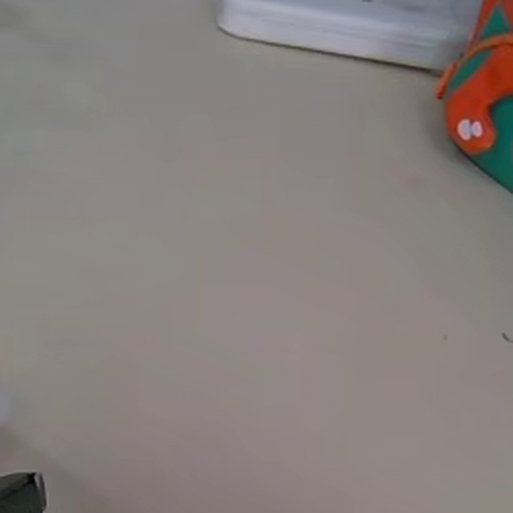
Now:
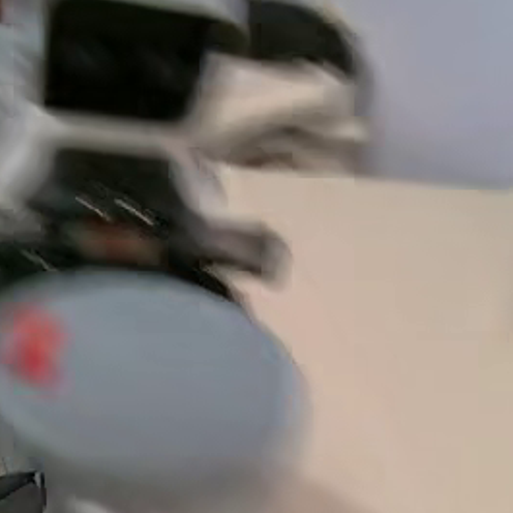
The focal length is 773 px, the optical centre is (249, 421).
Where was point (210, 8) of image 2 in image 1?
out of view
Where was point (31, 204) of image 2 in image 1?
out of view
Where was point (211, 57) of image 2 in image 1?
out of view
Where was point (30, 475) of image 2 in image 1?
on the gripper
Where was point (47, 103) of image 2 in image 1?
out of view
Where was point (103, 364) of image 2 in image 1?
out of view
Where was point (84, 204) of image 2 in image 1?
out of view
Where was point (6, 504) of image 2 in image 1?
on the gripper
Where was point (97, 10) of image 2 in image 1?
out of view
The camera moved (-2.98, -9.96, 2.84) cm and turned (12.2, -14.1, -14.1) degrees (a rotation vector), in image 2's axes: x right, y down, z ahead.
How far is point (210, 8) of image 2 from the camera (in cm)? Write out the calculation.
In image 1: out of view, so can't triangulate
Depth by eye ≈ 15.6 cm
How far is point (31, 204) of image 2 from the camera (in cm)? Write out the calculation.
In image 1: out of view, so can't triangulate
Depth by eye ≈ 17.6 cm
